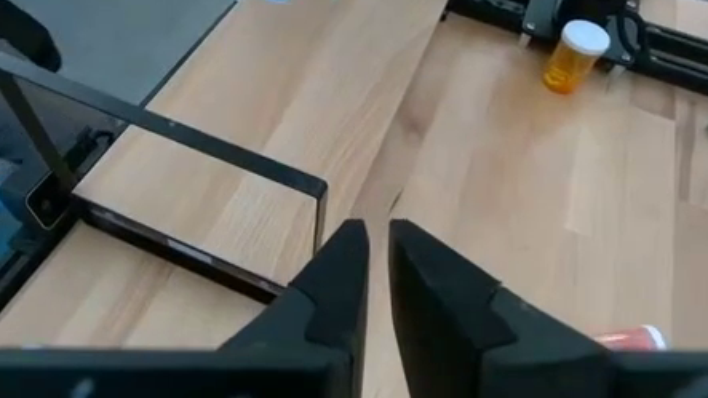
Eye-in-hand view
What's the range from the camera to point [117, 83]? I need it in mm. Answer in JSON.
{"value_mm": 1620}
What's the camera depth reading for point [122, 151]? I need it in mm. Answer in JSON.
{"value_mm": 406}
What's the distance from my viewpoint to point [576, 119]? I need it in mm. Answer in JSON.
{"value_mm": 543}
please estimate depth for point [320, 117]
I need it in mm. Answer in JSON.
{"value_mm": 450}
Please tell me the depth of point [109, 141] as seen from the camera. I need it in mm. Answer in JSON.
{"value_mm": 421}
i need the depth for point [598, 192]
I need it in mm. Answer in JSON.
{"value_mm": 495}
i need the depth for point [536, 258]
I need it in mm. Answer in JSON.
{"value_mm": 449}
